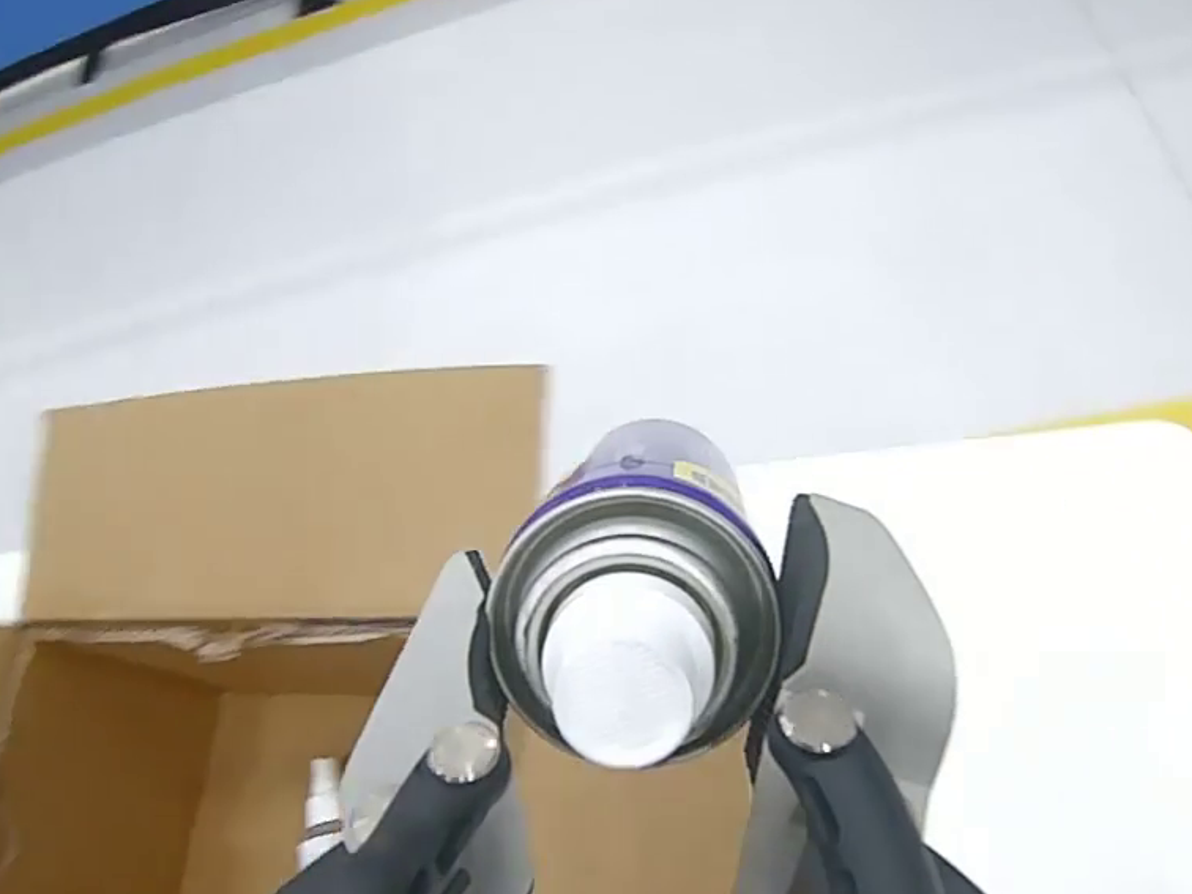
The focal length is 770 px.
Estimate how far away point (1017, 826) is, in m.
0.401
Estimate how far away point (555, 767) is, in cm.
45.8
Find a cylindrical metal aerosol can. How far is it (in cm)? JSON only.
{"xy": [633, 596], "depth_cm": 9.7}
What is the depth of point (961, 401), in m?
1.119
